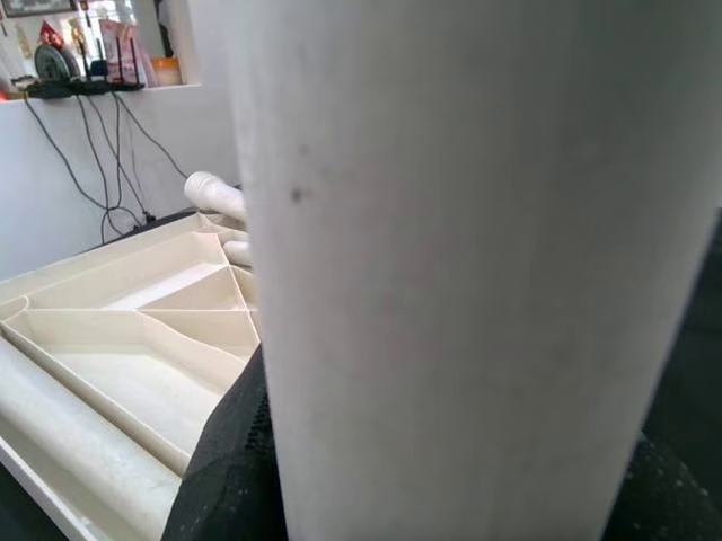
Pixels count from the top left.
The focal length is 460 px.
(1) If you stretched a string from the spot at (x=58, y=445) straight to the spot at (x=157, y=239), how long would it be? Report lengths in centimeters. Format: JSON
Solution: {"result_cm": 24.0}
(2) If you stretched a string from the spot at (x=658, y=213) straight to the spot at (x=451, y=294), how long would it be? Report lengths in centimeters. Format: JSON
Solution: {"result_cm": 2.2}
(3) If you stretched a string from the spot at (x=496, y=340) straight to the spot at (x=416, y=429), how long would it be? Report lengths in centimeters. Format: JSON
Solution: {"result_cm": 1.5}
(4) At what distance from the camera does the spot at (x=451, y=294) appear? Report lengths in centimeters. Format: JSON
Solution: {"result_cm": 4.9}
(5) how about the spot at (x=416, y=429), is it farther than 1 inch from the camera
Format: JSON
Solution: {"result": true}
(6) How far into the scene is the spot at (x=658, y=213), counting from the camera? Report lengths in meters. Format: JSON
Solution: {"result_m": 0.046}
